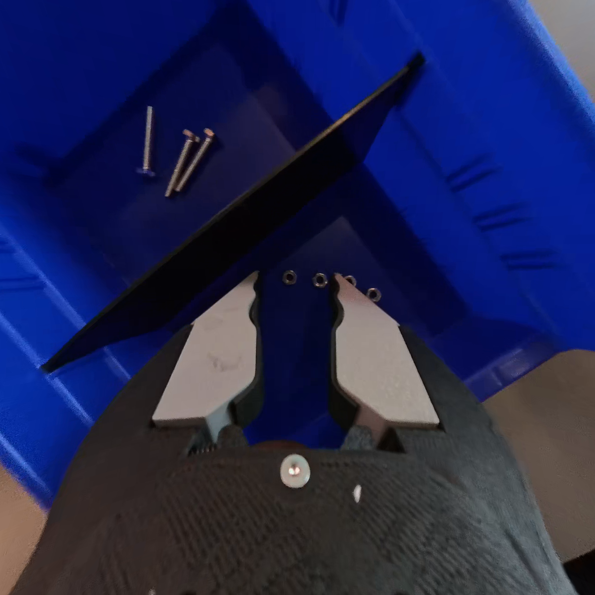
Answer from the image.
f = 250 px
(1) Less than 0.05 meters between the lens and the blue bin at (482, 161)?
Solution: No.
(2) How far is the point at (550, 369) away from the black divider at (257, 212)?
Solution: Just about 0.228 meters.
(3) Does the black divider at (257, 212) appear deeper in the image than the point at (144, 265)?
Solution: No.
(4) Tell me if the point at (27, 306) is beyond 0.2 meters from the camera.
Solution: No.
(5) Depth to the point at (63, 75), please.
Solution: The depth is 0.140 meters.
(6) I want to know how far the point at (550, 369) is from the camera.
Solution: 0.179 meters.
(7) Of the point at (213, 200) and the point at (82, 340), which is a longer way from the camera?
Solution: The point at (213, 200) is farther.
